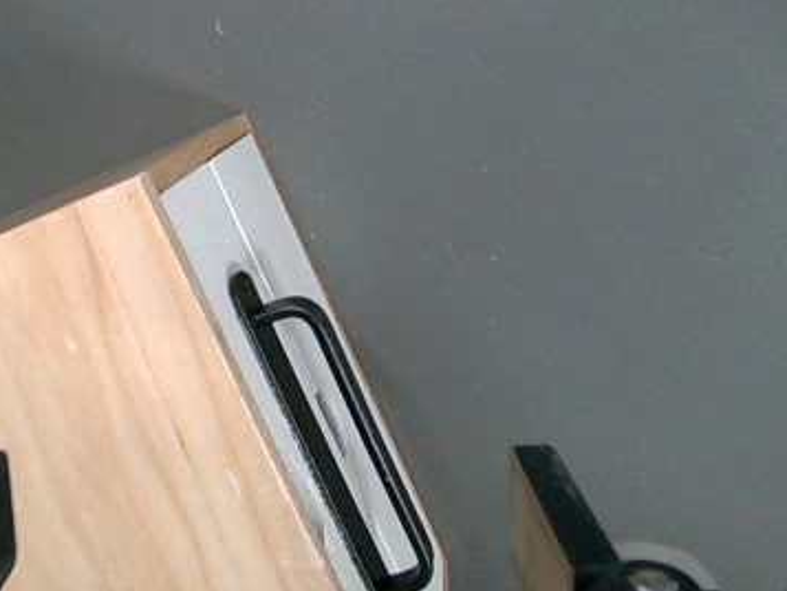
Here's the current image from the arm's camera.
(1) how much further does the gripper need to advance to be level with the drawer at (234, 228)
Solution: I'd say 27.9 cm.
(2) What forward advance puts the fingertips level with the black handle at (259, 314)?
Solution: 24.3 cm from the fingertips.
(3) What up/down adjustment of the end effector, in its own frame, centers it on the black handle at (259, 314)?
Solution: You'd move 2.2 cm down.
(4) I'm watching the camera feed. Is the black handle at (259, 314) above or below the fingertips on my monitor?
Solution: In the photo, the black handle at (259, 314) is above the fingertips.
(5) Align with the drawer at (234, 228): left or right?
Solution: Easy: left.
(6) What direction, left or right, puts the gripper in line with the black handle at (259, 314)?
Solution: Looks like left.
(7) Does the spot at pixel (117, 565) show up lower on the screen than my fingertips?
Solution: Yes.
